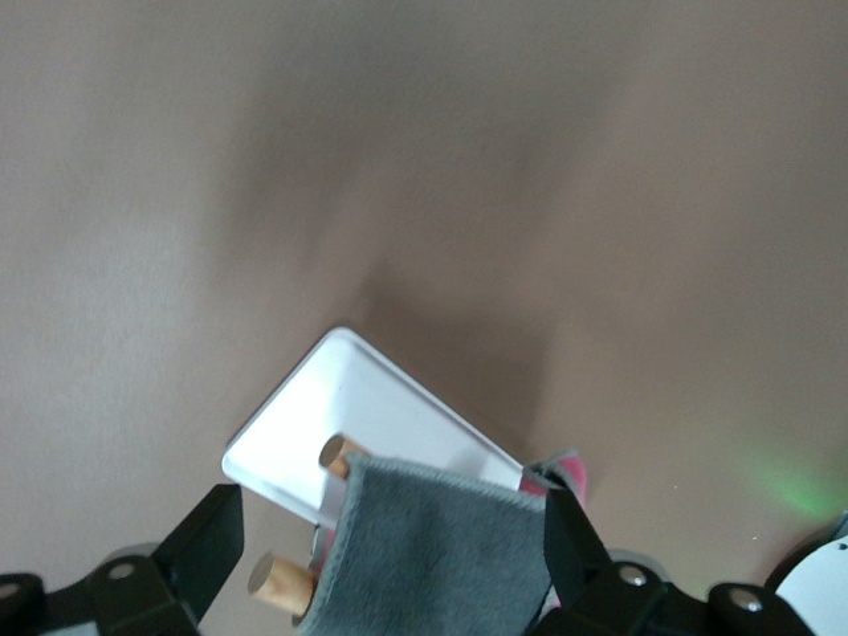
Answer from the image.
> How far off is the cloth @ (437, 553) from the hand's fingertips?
0.05 m
